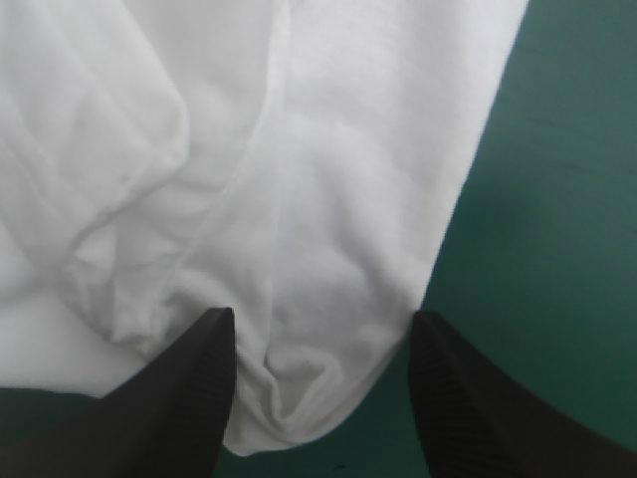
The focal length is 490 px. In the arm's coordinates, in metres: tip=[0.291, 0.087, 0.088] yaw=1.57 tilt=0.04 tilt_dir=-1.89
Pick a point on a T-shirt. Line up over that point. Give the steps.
T-shirt: at (299, 387)
Spot straight below the gripper: (323, 329)
Error right in the picture ~ -0.006 m
Error up in the picture ~ -0.017 m
Picture right, in the arm's axes = (cos(yaw), sin(yaw)) = (cos(1.57), sin(1.57)) = (0.001, 1.000)
Picture up, in the arm's axes = (-sin(yaw), cos(yaw)) = (-1.000, 0.001)
Move = error right * picture right + error up * picture up = -0.006 * (0.001, 1.000) + (-0.017) * (-1.000, 0.001) = (0.017, -0.006) m
New position = tip + move = (0.291, 0.087) + (0.017, -0.006) = (0.308, 0.081) m
Length of the move = sqrt(0.017**2 + (-0.006)**2) = 0.018 m
Already lined up (within 0.02 m)? 0.018 < 0.02, so yes
